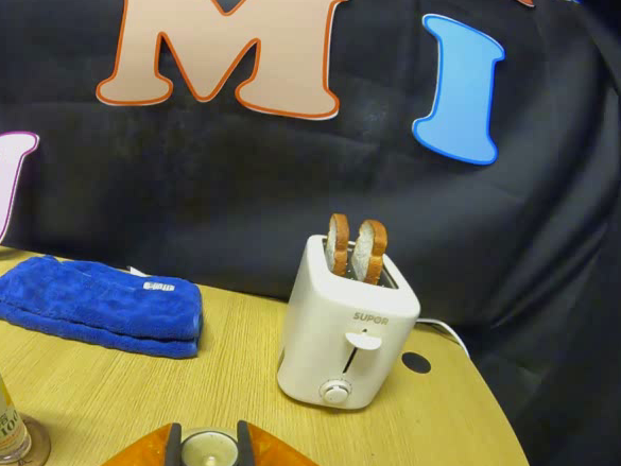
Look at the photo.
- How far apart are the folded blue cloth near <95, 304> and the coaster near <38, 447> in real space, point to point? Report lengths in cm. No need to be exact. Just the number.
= 26
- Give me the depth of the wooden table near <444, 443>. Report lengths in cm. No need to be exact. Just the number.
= 34
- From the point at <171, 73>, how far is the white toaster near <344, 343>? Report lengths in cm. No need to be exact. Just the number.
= 50
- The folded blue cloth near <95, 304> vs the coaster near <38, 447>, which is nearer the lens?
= coaster
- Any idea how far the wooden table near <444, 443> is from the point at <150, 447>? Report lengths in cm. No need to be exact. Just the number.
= 40
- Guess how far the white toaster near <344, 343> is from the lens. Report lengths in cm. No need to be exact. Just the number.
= 33
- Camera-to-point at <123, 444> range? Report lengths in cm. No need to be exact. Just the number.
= 23
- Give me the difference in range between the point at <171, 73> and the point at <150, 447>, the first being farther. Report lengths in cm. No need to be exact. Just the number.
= 37
